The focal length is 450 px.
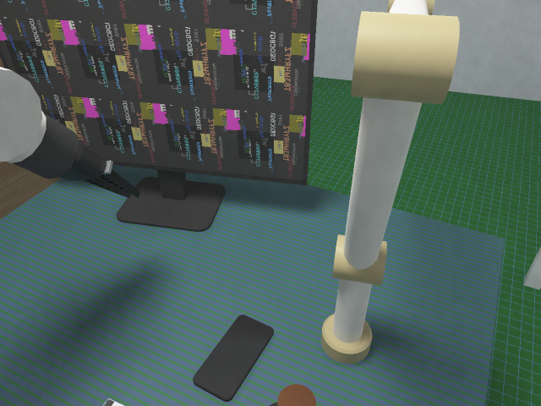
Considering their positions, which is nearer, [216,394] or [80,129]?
[216,394]

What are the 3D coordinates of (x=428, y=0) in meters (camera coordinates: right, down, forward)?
(0.241, -0.308, 0.678)

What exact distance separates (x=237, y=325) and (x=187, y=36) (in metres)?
0.511

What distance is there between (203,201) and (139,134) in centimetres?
21.0

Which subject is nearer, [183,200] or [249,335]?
[249,335]

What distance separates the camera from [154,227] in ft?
3.216

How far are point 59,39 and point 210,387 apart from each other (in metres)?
0.679

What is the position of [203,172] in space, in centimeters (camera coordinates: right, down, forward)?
(-14.5, -6.7, 96.4)

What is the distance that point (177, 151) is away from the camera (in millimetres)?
943

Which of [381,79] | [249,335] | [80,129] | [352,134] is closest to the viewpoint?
[381,79]

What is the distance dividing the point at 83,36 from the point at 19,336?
54.3 centimetres

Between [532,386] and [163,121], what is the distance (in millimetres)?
1397

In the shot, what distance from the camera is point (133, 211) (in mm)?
1009

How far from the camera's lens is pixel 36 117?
50.6 centimetres

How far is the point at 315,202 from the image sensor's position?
104.6 cm

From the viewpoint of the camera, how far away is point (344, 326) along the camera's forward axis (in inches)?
26.96

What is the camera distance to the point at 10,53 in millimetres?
873

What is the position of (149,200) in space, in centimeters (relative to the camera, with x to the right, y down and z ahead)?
(-28.2, -0.5, 103.8)

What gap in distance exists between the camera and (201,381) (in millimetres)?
685

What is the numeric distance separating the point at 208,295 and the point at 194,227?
18.5cm

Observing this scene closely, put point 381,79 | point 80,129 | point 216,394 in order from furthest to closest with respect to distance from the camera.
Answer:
point 80,129, point 216,394, point 381,79

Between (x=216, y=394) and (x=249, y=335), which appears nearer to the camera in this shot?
(x=216, y=394)

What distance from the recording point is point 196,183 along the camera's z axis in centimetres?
109.0
